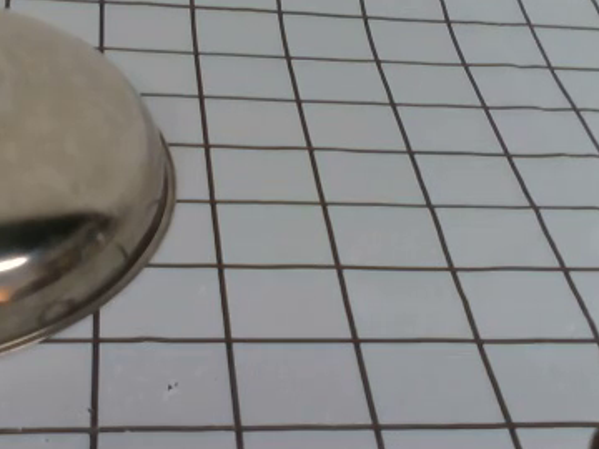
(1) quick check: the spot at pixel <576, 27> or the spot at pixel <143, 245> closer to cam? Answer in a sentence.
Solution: The spot at pixel <143, 245> sits closer.
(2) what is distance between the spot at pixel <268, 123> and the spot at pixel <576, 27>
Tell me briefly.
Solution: Somewhere around 22.3 cm.
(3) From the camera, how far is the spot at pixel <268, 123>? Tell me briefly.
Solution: 48.5 cm.
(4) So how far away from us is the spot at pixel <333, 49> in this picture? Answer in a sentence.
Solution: That's 54.2 cm.
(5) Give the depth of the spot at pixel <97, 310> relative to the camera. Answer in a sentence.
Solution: It's about 37.8 cm away.
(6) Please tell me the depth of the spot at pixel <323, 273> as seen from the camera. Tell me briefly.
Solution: Looks like 41.6 cm.
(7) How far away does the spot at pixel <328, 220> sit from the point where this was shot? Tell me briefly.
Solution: Depth: 44.1 cm.
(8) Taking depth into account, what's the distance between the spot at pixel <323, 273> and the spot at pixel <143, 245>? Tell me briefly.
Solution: Looks like 7.5 cm.
